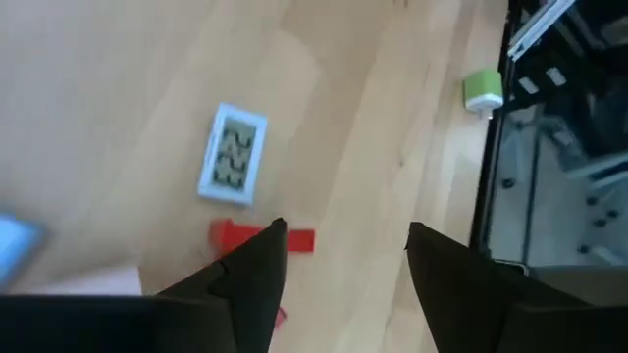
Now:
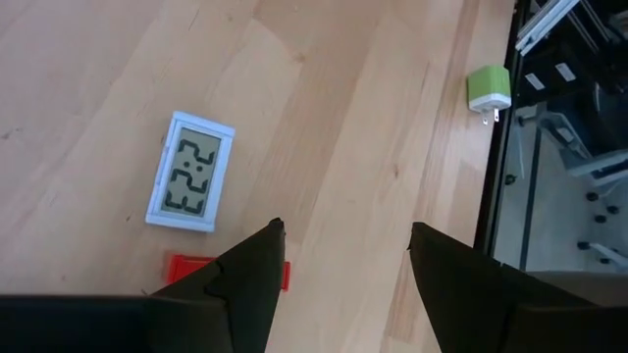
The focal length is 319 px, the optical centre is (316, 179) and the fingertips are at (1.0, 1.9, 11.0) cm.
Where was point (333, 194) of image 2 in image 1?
[347, 179]
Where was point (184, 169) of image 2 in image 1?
[228, 151]
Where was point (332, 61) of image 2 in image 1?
[345, 64]
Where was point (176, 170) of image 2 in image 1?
[221, 152]
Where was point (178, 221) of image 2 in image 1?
[223, 194]
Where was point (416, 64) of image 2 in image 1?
[418, 66]
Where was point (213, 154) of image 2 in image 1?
[250, 140]
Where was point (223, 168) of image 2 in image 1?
[258, 152]
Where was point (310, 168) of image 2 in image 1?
[328, 155]
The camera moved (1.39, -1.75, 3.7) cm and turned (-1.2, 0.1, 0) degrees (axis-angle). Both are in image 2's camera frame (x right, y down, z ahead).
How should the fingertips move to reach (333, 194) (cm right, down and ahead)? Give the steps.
Match in image 1: (347, 179)
Lens distortion: small
With the camera's turn undone = (347, 179) rotated by (1.2, -0.1, 0) degrees = (346, 172)
Shift in y = 172 - 194 = -22 px
Pixels from centre = 172 - 179 = -7 px
Depth = (focal length · move down - pixels from centre · move ahead) / shift = (319 · (-1.75) - (-7) · 3.7) / (-22) = (-558.25 - (-25.9)) / (-22) = -532.35 / (-22) = 24.2 cm
Right of the camera = (x - centre x) · depth / focal length = (333 - 316) · 24.2 / 319 = 1.3 cm
Down from the camera = (y - centre y) · depth / focal length = (194 - 179) · 24.2 / 319 = 1.1 cm
Offset = (right, down, depth) - fingertips = (1.3, 1.1, 24.2) - (1.0, 1.9, 11.0) = (0.3, -0.8, 13.2) cm
Would closing now pinch that exact spot? no
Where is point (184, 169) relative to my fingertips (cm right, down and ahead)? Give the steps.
Match in image 1: (228, 151)
Lens distortion: small
With the camera's turn undone = (228, 151) rotated by (1.2, -0.1, 0) degrees = (227, 144)
Shift in x = 227 - 184 = 43 px
Pixels from centre = 227 - 316 = -89 px
Depth = (focal length · move right - pixels from centre · move ahead) / shift = (319 · 1.39 - (-89) · 3.7) / 43 = (443.41 - (-329.3)) / 43 = 772.71 / 43 = 18.0 cm
Right of the camera = (x - centre x) · depth / focal length = (184 - 316) · 18.0 / 319 = -7.4 cm
Down from the camera = (y - centre y) · depth / focal length = (169 - 179) · 18.0 / 319 = -0.6 cm
Offset = (right, down, depth) - fingertips = (-7.4, -0.6, 18.0) - (1.0, 1.9, 11.0) = (-8.4, -2.5, 7.0) cm
Would closing now pinch that exact spot? no
